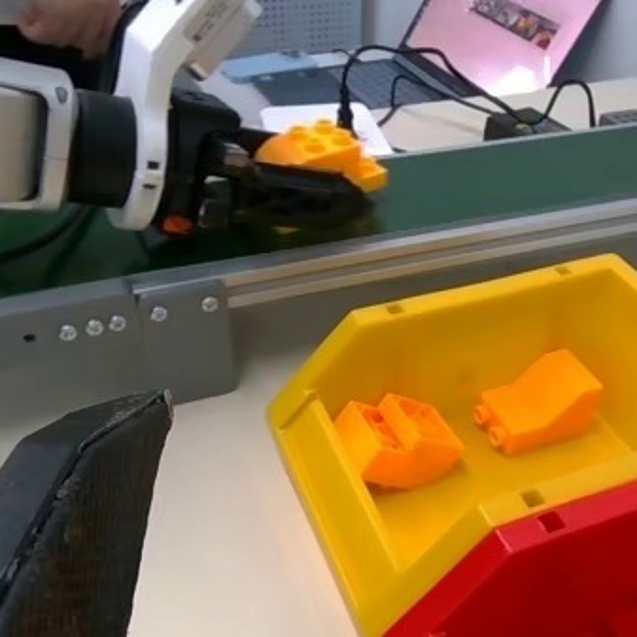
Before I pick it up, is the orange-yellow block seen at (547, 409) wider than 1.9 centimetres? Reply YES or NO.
YES.
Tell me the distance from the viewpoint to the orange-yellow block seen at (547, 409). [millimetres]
Roughly 343 millimetres.
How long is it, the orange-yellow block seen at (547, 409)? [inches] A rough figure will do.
Roughly 2 inches.
